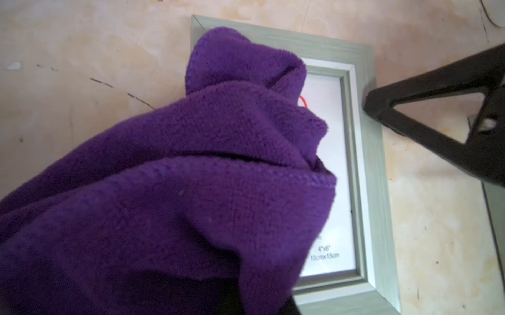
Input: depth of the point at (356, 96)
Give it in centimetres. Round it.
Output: 15 centimetres
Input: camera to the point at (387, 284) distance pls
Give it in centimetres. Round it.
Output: 13 centimetres
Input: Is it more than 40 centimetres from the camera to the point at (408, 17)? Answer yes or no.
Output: No
